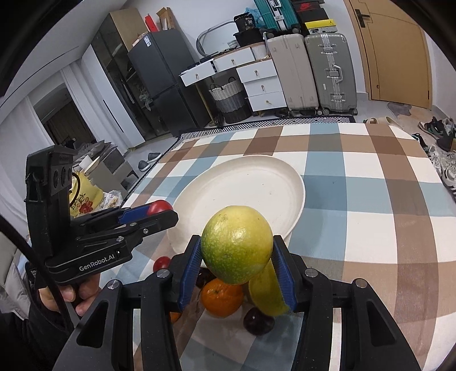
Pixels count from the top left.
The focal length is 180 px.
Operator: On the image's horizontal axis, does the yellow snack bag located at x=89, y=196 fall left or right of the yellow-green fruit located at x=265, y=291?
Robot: left
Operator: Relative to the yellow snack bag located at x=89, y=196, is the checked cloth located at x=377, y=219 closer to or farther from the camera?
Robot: closer
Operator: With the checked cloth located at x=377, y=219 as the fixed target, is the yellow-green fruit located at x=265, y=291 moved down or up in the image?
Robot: up
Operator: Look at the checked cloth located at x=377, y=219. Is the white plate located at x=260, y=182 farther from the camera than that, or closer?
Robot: farther
